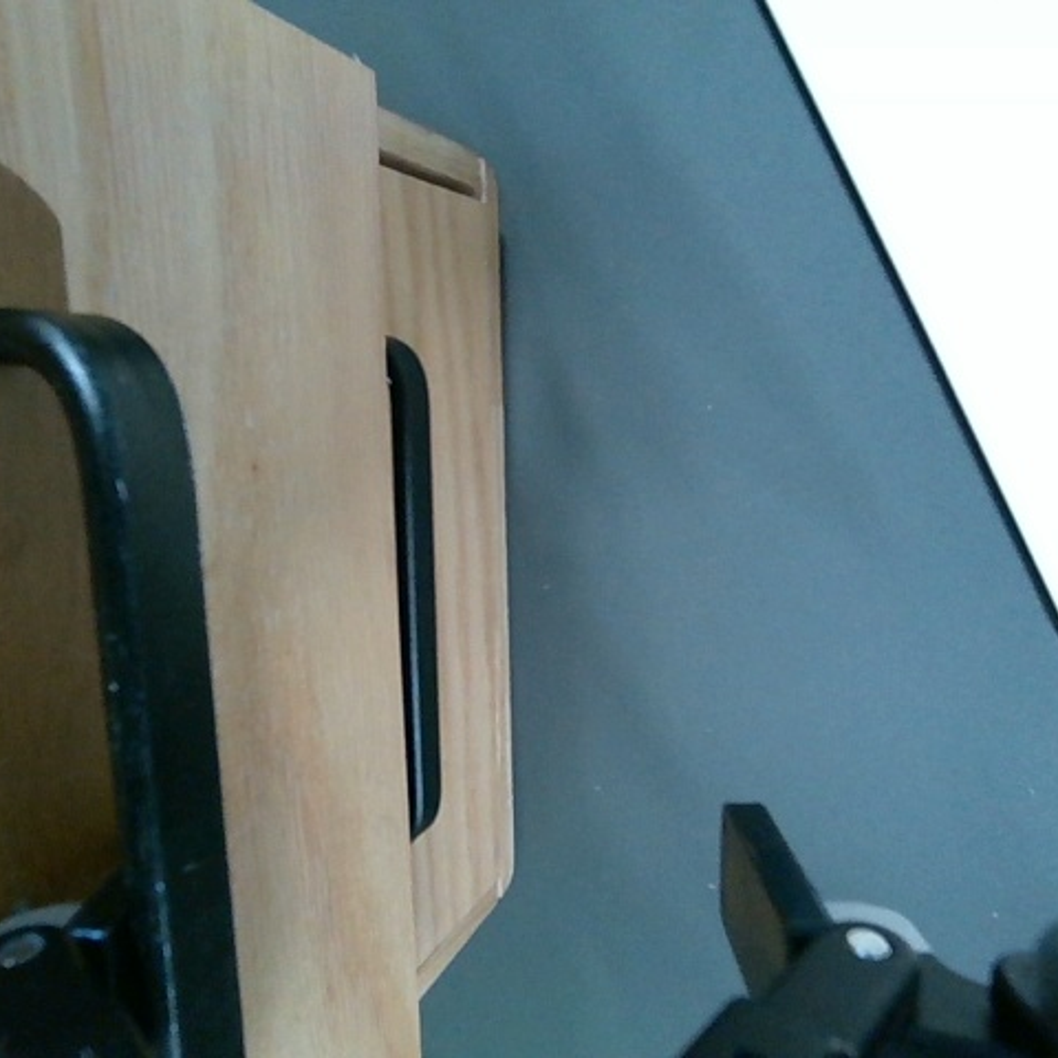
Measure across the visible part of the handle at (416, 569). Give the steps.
True size: about 15.7 cm
Endpoints: (406, 344), (429, 826)
Size in pixels = sqrt((429 - 406)^2 + (826 - 344)^2) = 483 px
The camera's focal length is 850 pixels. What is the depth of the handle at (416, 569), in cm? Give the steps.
Distance = focal length * true size / size in pixels = 850 * 15.7 / 483 = 27.6 cm
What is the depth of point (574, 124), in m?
0.352
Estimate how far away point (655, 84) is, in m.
0.335
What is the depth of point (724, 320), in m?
0.340
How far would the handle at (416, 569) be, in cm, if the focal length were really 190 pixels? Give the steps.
Distance = focal length * true size / size in pixels = 190 * 15.7 / 483 = 6.2 cm
